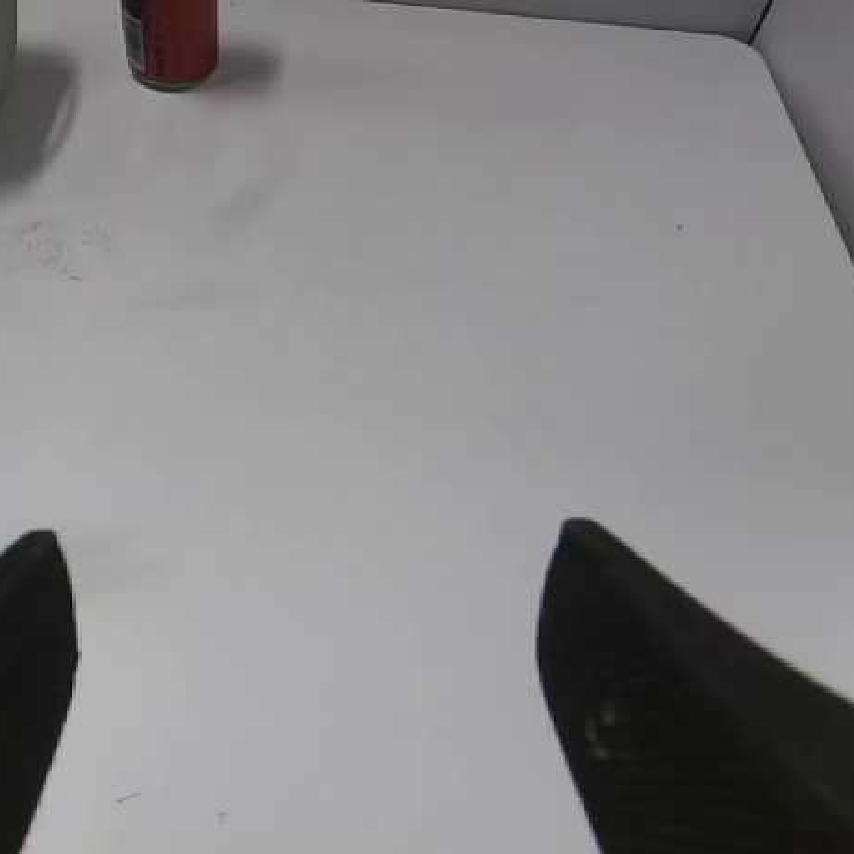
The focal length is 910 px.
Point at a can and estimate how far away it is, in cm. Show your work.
Location: (173, 36)
Edges: (126, 45), (217, 45)
Apparent size = 217 - 126 = 91 px
Physical size: about 5.2 cm
Distance from the camera = focal length * physical size / apparent size = 910 * 5.2 / 91 = 52.0 cm
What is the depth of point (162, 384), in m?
0.404
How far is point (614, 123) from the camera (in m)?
0.554
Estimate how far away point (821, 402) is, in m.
0.426
